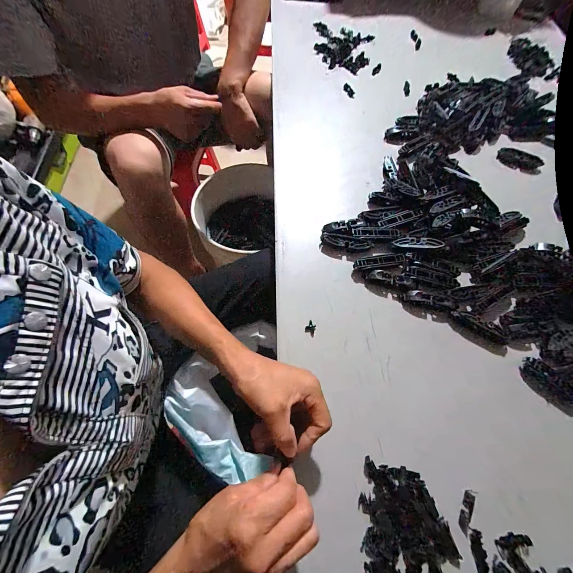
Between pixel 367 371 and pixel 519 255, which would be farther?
pixel 519 255

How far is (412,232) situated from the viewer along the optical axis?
428 mm

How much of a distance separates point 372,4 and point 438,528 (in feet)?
4.743

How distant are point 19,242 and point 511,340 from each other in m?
0.531

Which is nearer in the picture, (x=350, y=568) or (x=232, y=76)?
(x=350, y=568)

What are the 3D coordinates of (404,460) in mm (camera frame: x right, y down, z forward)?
(137, 202, 315)

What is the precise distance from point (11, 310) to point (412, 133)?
0.645 meters

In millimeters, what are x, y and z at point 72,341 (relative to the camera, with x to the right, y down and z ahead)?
(-153, 39, 194)

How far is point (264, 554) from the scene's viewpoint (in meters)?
0.204

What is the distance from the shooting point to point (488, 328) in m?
0.381

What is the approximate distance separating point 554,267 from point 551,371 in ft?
0.523

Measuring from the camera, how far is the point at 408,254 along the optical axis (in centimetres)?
41.5

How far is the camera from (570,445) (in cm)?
33.4

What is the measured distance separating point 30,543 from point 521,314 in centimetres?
55.3

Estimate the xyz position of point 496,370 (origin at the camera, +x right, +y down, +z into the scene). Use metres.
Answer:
(0.283, 0.114, 0.366)

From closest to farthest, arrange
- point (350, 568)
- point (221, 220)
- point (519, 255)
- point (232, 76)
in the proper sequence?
1. point (350, 568)
2. point (519, 255)
3. point (232, 76)
4. point (221, 220)

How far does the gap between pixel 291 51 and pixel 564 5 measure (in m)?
0.801

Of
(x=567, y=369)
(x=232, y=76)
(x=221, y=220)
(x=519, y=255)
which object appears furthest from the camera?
(x=221, y=220)

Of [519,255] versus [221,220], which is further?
[221,220]

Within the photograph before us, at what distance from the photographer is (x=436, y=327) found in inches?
15.29

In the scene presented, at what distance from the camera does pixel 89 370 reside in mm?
203

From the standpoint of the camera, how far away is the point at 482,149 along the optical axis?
1.798 ft

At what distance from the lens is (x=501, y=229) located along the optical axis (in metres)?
0.431
